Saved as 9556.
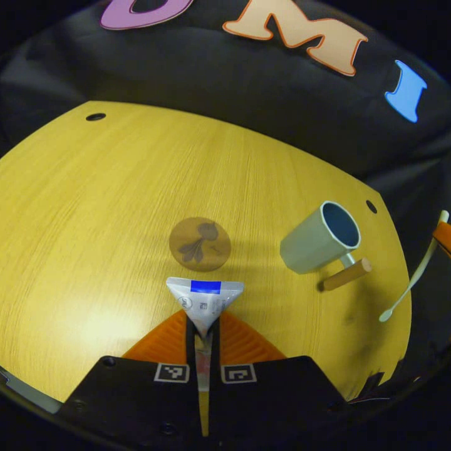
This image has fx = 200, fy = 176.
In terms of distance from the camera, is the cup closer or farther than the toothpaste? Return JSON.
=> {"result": "farther"}
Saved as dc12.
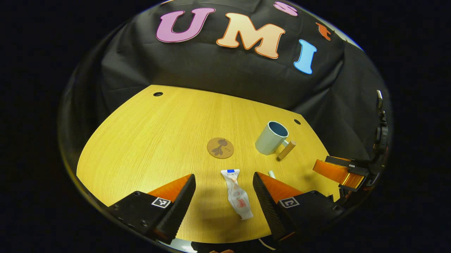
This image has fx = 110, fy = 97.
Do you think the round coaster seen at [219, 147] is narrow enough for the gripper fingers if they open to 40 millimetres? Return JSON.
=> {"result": false}
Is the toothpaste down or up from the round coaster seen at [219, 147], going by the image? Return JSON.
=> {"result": "down"}
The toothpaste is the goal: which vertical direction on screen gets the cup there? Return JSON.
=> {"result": "down"}
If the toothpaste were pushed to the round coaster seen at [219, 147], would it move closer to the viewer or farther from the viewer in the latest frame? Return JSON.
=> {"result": "farther"}
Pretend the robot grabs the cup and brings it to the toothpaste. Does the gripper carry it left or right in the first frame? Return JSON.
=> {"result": "left"}
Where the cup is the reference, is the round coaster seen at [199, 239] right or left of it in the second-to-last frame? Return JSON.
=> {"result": "left"}
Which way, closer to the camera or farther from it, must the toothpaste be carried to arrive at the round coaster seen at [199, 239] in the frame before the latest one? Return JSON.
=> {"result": "farther"}
